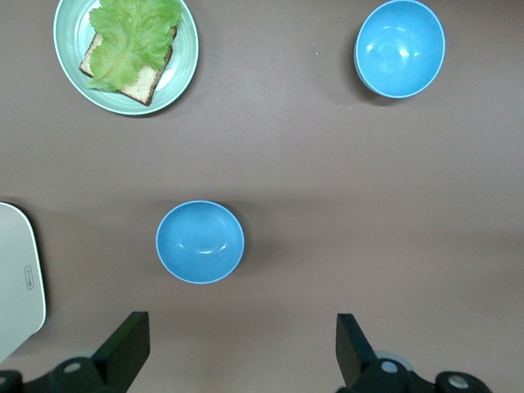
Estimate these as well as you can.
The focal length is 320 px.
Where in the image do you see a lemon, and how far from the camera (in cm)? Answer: The camera can't see the lemon from here.
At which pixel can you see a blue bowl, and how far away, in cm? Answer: 200,241, 53 cm
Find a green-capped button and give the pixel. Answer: I can't answer that: there isn't a green-capped button in the photo.
